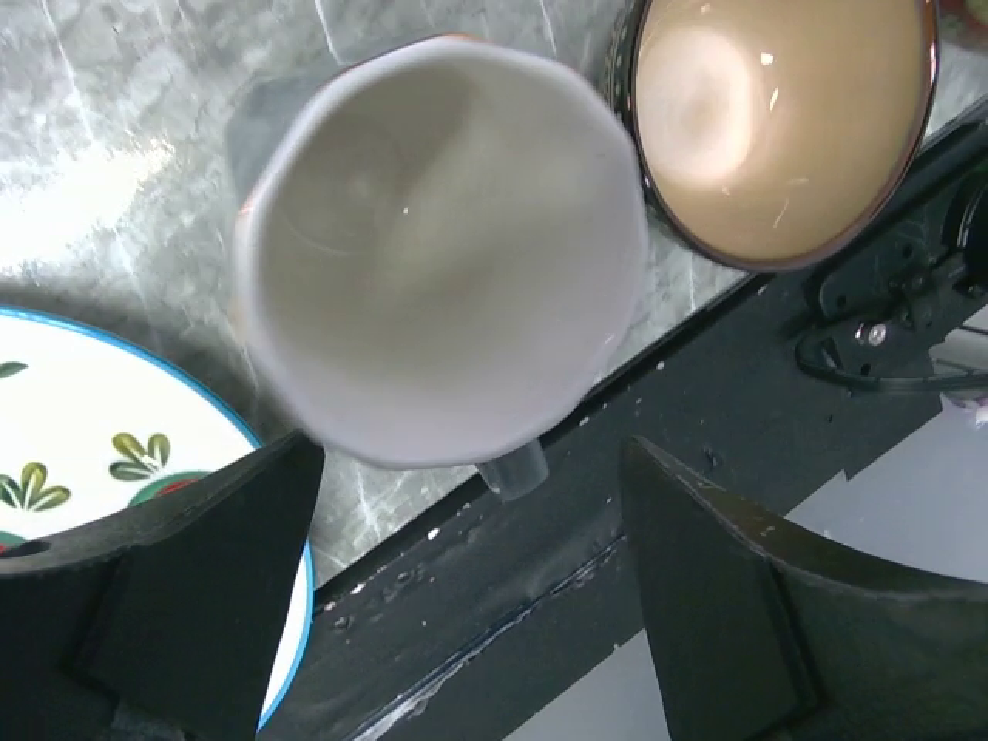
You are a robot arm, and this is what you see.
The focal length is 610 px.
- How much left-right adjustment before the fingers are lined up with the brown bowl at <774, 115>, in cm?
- 11.4 centimeters right
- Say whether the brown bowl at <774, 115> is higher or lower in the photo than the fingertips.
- higher
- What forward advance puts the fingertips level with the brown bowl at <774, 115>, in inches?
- 5.7 inches
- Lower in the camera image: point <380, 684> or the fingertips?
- point <380, 684>
